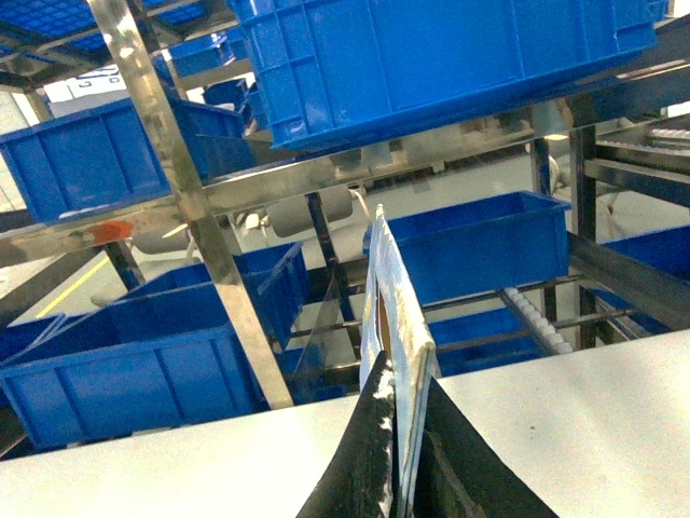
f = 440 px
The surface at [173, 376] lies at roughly 71.0 centimeters from the camera.
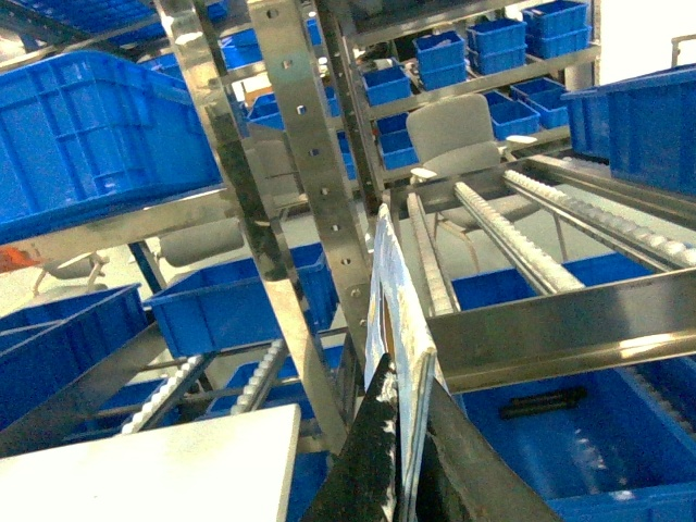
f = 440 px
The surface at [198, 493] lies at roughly 55.8 centimeters from the camera.
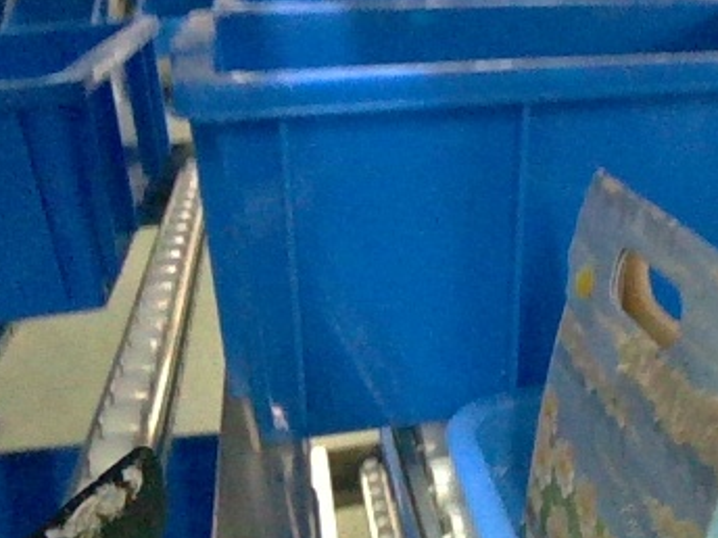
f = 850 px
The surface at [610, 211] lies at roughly 29.2 centimeters from the camera.
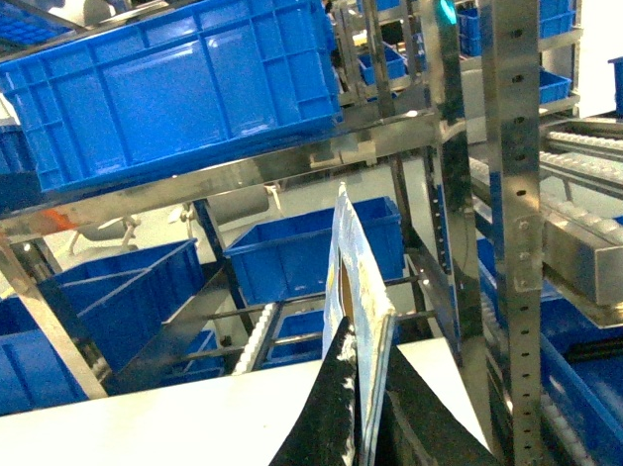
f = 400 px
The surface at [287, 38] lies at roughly 47.3 centimeters from the camera.
